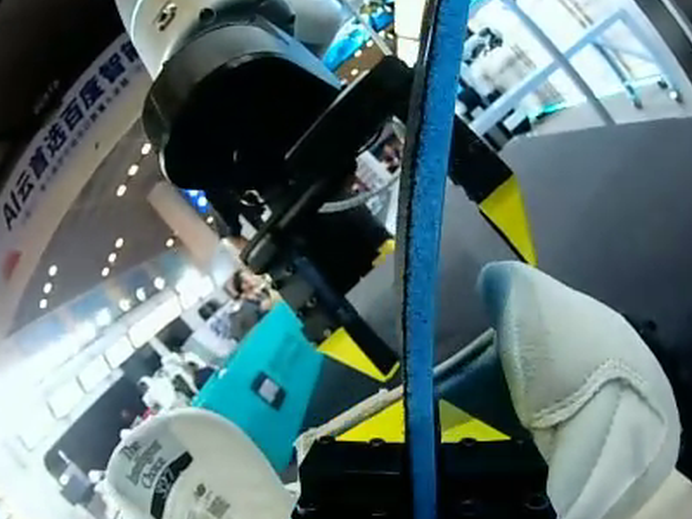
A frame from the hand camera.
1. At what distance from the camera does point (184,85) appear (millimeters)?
Roughly 106 millimeters
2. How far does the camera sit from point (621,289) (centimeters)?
Roughly 19.8 centimeters
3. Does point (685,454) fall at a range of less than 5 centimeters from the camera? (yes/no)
No
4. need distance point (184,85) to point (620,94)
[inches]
Roughly 146.3 inches
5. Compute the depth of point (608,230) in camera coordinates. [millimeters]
Roughly 259 millimeters
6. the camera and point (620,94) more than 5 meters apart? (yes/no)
No
